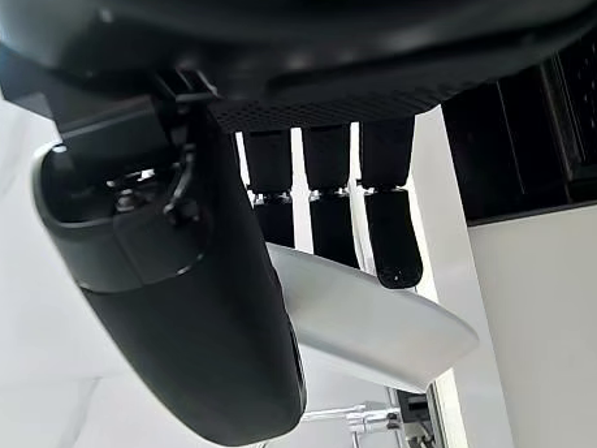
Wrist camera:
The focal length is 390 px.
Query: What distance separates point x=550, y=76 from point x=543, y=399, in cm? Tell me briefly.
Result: Approximately 30.6 centimeters.
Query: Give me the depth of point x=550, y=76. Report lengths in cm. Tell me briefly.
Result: Close to 40.2 centimeters.
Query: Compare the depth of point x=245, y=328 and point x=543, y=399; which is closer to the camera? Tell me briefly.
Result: Pretty sure it's point x=245, y=328.
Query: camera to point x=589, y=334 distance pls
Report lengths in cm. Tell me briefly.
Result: It's roughly 37.2 centimeters from the lens.
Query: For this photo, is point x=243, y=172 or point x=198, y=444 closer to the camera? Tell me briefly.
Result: Point x=243, y=172, it seems.
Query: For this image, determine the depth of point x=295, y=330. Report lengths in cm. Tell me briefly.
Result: Around 12.1 centimeters.
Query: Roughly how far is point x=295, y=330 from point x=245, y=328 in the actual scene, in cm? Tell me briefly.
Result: About 5.7 centimeters, straight-line.
